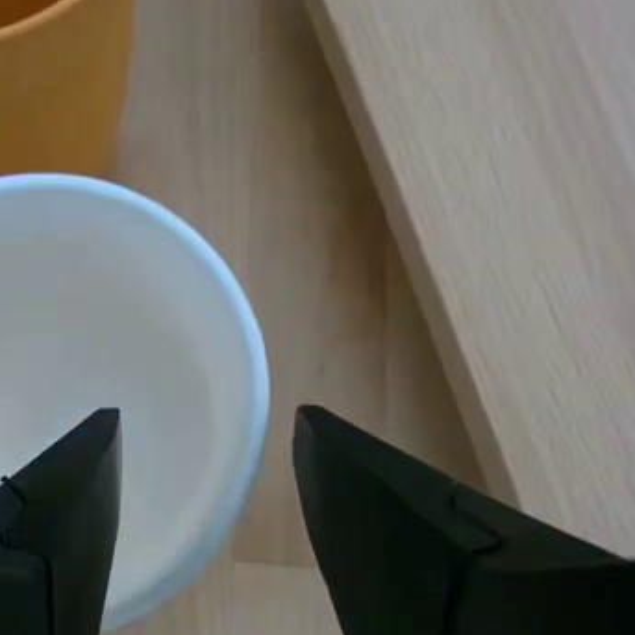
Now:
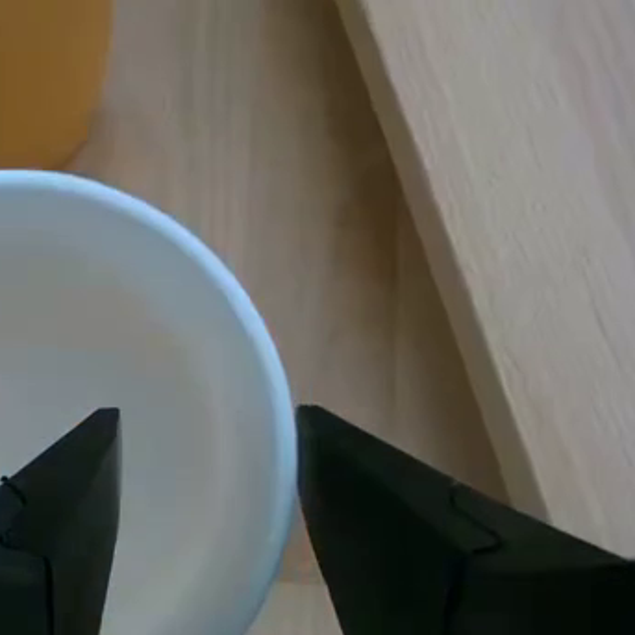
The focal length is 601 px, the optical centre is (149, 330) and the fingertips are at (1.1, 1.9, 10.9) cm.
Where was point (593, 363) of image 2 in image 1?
[555, 367]
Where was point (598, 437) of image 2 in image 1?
[562, 433]
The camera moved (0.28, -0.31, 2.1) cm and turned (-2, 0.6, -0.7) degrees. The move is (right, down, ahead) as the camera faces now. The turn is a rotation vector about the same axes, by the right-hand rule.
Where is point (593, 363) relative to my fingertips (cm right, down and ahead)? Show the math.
Same point in image 1: (555, 367)
Lens distortion: small
With the camera's turn undone = (555, 367) rotated by (2, -0.6, 0.7) degrees = (545, 351)
Shift in x = 545 - 593 = -48 px
Pixels from centre = 545 - 149 = 396 px
Depth = (focal length * move right - pixels from centre * move ahead) / shift = (601 * 0.28 - 396 * 2.1) / (-48) = (168.28 - 831.6) / (-48) = -663.32 / (-48) = 13.8 cm
Right of the camera = (x - centre x) * depth / focal length = (593 - 149) * 13.8 / 601 = 10.2 cm
Down from the camera = (y - centre y) * depth / focal length = (363 - 330) * 13.8 / 601 = 0.8 cm
From the fingertips = (right, down, depth) - fingertips = (10.2, 0.8, 13.8) - (1.1, 1.9, 10.9) = (9.1, -1.1, 2.9) cm
Between the fingers? no
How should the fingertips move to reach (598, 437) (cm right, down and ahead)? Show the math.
Same point in image 1: (562, 433)
Lens distortion: small
With the camera's turn undone = (562, 433) rotated by (2, -0.6, 0.7) degrees = (549, 416)
Shift in x = 549 - 598 = -49 px
Pixels from centre = 549 - 149 = 400 px
Depth = (focal length * move right - pixels from centre * move ahead) / shift = (601 * 0.28 - 400 * 2.1) / (-49) = (168.28 - 840) / (-49) = -671.72 / (-49) = 13.7 cm
Right of the camera ≈ 10.4 cm
Down from the camera ≈ 2.5 cm
From the fingertips = (right, down, depth) - fingertips = (10.4, 2.5, 13.7) - (1.1, 1.9, 10.9) = (9.3, 0.6, 2.8) cm
Between the fingers? no
